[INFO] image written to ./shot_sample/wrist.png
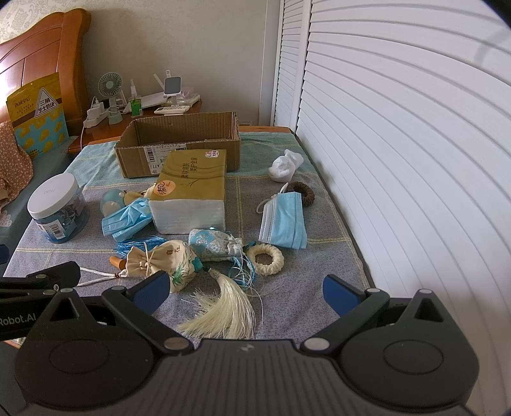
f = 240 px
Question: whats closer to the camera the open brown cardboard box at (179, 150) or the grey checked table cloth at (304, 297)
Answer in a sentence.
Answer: The open brown cardboard box at (179, 150) and the grey checked table cloth at (304, 297) differ in depth, and the closer of them is the grey checked table cloth.

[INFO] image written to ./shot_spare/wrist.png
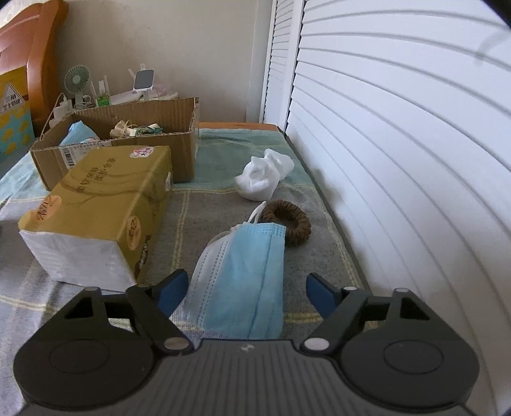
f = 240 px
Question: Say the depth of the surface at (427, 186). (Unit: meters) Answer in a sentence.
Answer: In camera coordinates, the surface at (427, 186) has a depth of 0.123 m.

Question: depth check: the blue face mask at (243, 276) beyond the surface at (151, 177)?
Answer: no

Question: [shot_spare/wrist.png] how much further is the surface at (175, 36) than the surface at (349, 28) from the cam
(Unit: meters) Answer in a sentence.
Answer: The depth of the surface at (175, 36) minus the depth of the surface at (349, 28) comes out to 0.501 m.

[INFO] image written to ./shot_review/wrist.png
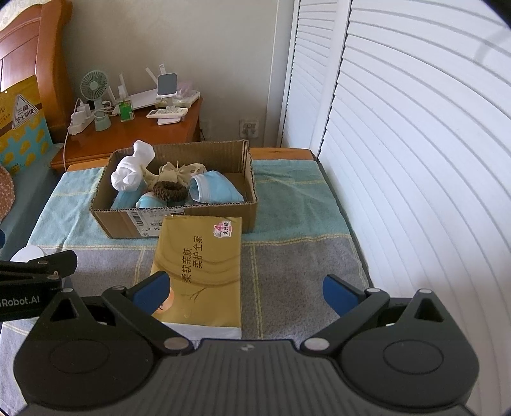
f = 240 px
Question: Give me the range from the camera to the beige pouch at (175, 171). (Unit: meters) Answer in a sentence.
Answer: The beige pouch at (175, 171) lies at roughly 0.372 m from the camera.

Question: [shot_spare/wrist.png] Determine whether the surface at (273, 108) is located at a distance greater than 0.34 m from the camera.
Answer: yes

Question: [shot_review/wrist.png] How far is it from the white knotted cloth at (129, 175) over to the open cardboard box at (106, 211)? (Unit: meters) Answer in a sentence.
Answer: The white knotted cloth at (129, 175) and the open cardboard box at (106, 211) are 0.059 m apart.

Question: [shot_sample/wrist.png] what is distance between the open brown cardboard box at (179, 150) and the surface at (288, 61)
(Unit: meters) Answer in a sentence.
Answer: distance from the open brown cardboard box at (179, 150) to the surface at (288, 61) is roughly 0.622 m

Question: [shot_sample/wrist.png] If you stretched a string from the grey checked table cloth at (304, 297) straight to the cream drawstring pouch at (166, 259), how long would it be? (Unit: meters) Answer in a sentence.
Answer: The distance from the grey checked table cloth at (304, 297) to the cream drawstring pouch at (166, 259) is 0.161 m.

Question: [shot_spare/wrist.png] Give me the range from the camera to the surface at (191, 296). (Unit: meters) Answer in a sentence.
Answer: The surface at (191, 296) has a depth from the camera of 0.134 m.

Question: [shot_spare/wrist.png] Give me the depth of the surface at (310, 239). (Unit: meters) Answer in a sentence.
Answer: From where the picture was taken, the surface at (310, 239) is about 0.211 m away.

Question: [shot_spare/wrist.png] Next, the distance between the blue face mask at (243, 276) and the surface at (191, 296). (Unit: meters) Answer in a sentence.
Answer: Going straight from the blue face mask at (243, 276) to the surface at (191, 296) covers 0.034 m.

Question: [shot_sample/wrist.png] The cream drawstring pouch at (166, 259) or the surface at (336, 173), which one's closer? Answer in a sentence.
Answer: In the depth comparison of the surface at (336, 173) and the cream drawstring pouch at (166, 259), the closer one is the cream drawstring pouch at (166, 259).

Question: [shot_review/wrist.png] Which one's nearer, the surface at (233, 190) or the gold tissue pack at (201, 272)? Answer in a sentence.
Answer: Between the surface at (233, 190) and the gold tissue pack at (201, 272), the lens is nearest to the gold tissue pack at (201, 272).

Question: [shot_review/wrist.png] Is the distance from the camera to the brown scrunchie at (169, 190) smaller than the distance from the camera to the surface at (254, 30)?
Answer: yes

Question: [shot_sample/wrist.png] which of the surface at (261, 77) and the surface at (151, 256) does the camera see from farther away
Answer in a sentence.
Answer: Between the surface at (261, 77) and the surface at (151, 256), the greater distance from the camera belongs to the surface at (261, 77).

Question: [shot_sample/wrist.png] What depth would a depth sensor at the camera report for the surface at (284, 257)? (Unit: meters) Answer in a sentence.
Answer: The depth of the surface at (284, 257) is 0.289 m.

